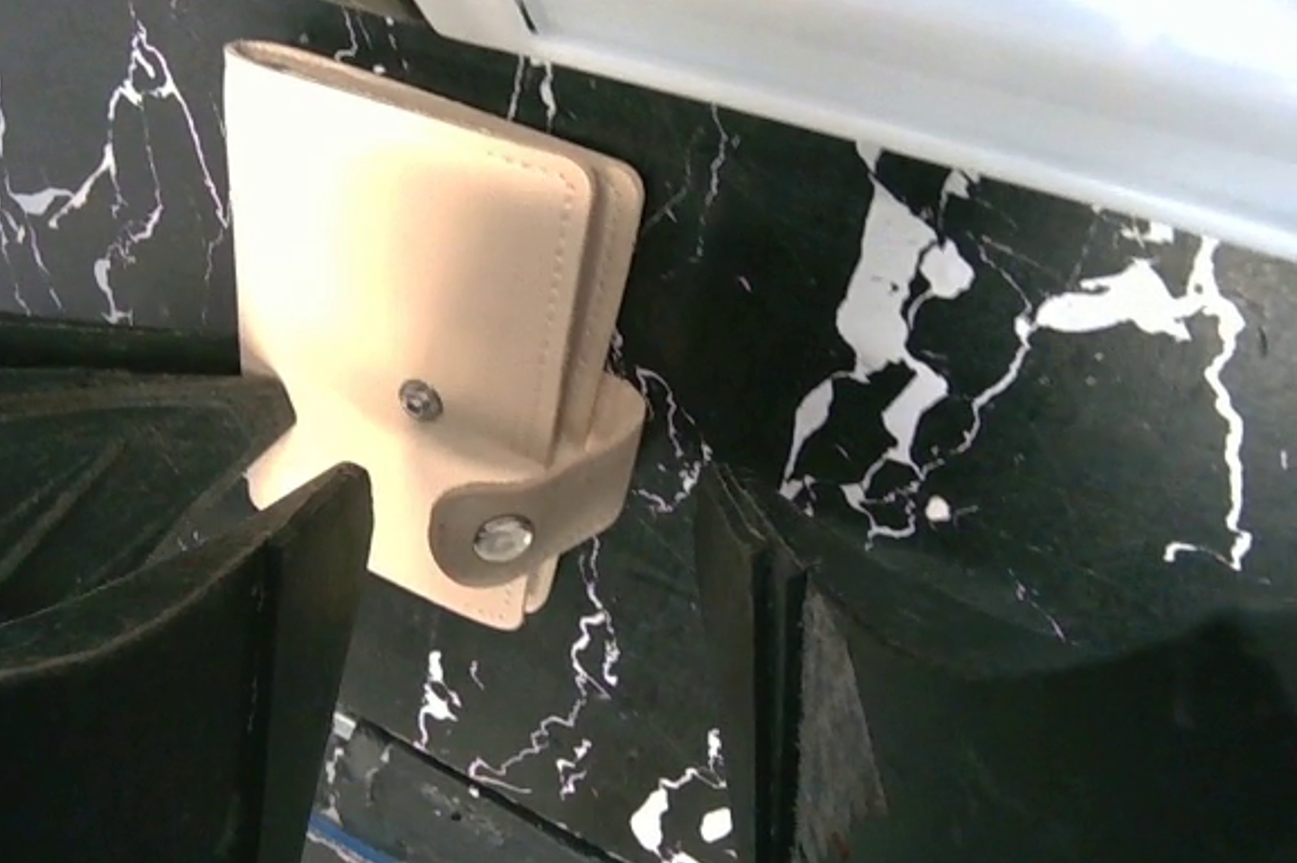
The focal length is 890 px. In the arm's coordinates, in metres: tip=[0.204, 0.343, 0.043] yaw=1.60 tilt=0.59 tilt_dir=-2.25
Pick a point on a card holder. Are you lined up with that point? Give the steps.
Card holder: at (423, 282)
Spot straight below the gripper: (531, 478)
Gap right in the picture ≈ -0.025 m
Gap up in the picture ≈ 0.028 m
Picture right, in the arm's axes = (cos(yaw), sin(yaw)) = (cos(1.60), sin(1.60)) = (-0.029, 1.000)
Picture up, in the arm's axes = (-sin(yaw), cos(yaw)) = (-1.000, -0.029)
Move = gap right * picture right + gap up * picture up = -0.025 * (-0.029, 1.000) + 0.028 * (-1.000, -0.029) = (-0.027, -0.026) m
Target = tip + move = (0.204, 0.343) + (-0.027, -0.026) = (0.177, 0.317) m
Distance to move = sqrt((-0.027)^2 + (-0.026)^2) = 0.037 m
Lined up (within 0.02 m)? 0.037 >= 0.02, so no
